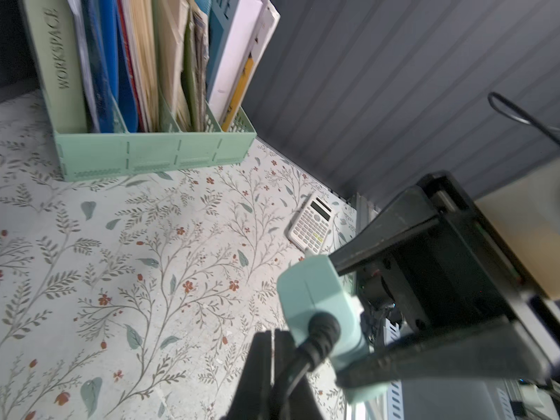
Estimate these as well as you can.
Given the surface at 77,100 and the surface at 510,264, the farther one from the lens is the surface at 77,100.
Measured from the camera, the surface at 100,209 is 0.344 m away.
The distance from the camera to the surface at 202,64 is 0.353 m.
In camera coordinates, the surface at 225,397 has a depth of 0.311 m.
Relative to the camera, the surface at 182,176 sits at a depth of 0.449 m.
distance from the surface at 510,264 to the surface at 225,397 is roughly 0.338 m
